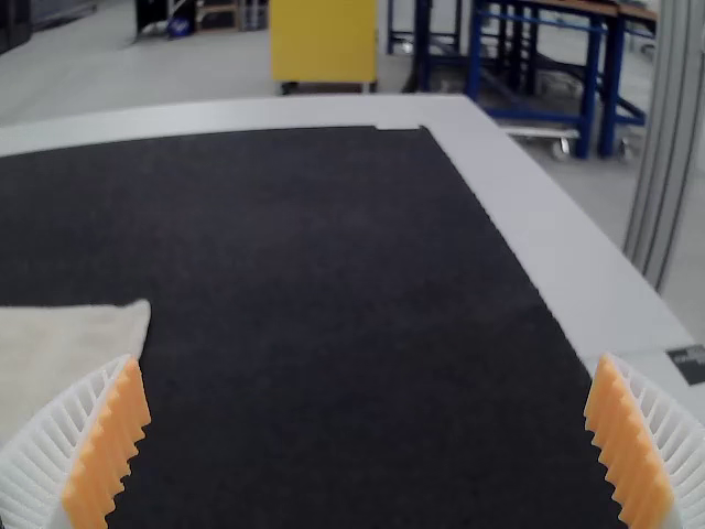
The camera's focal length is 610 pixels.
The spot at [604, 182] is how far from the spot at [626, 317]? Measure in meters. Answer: About 2.649 m.
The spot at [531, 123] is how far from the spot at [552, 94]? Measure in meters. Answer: About 0.788 m.
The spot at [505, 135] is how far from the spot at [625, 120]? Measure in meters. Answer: About 2.762 m.
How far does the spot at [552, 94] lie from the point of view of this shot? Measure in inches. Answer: 153.9 in, roughly.
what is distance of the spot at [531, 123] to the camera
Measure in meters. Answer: I'd say 3.324 m.
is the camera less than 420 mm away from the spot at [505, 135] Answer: nope
